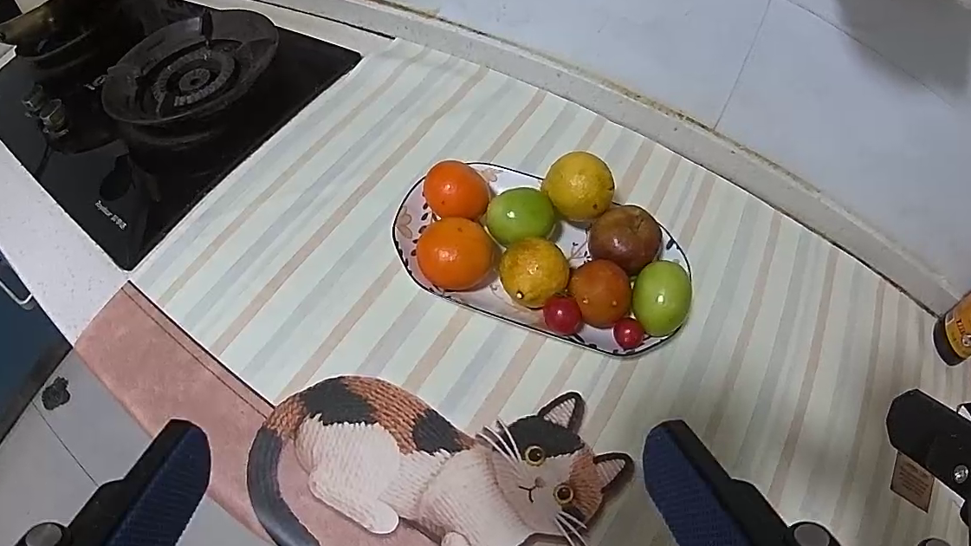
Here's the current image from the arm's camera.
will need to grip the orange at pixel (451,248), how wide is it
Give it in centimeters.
6.2 centimeters
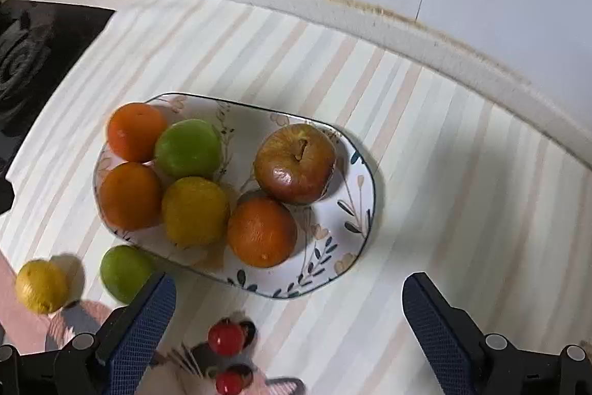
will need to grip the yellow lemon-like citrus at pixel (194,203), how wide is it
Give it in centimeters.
5.4 centimeters
